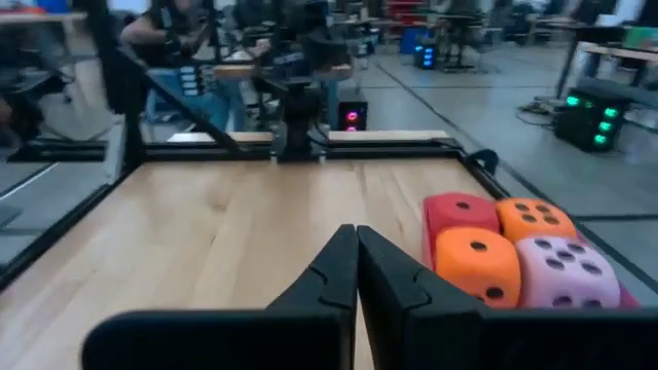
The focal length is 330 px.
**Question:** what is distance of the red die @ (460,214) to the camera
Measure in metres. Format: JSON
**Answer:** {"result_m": 0.41}

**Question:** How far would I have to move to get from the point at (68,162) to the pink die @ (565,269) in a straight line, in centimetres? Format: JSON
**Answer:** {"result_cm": 91}

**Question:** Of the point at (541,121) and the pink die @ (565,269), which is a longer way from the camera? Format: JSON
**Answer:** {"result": "point at (541,121)"}

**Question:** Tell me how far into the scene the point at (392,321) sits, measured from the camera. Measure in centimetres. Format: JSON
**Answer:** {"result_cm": 7}

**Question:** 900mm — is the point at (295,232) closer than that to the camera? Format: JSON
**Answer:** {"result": true}

